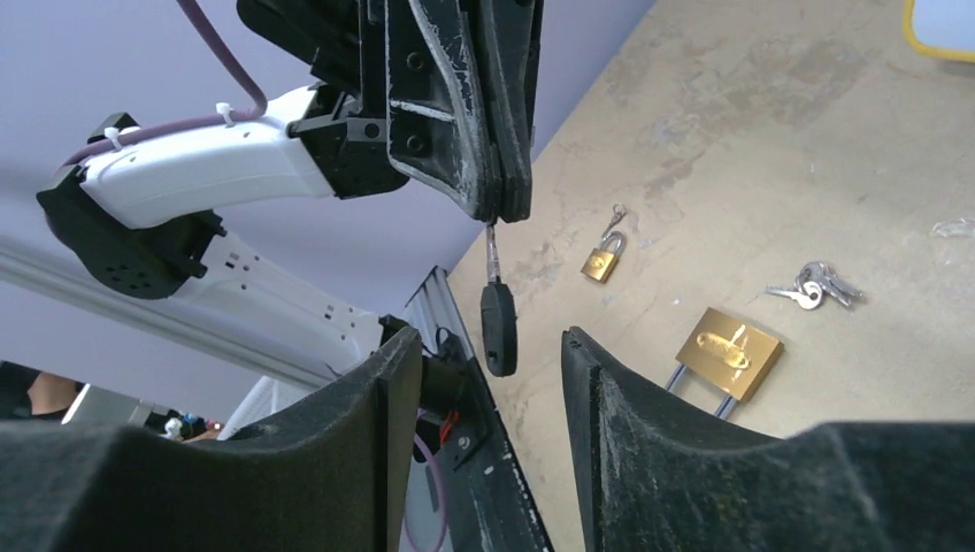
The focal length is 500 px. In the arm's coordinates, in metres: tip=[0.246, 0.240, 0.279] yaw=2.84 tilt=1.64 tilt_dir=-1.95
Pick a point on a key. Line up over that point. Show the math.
Key: at (498, 311)
Where the gripper would land: (491, 335)
Error right in the picture ~ 0.006 m
Error up in the picture ~ 0.003 m
Picture right, in the arm's axes = (cos(yaw), sin(yaw)) = (cos(2.84), sin(2.84)) = (-0.955, 0.297)
Picture up, in the arm's axes = (-sin(yaw), cos(yaw)) = (-0.297, -0.955)
Move = error right * picture right + error up * picture up = 0.006 * (-0.955, 0.297) + 0.003 * (-0.297, -0.955) = (-0.007, -0.001) m
Goal = tip + move = (0.246, 0.240) + (-0.007, -0.001) = (0.239, 0.239) m
Distance to move = sqrt((-0.007)**2 + (-0.001)**2) = 0.007 m
Lined up to begin with (within 0.02 m)? 0.007 < 0.02, so yes
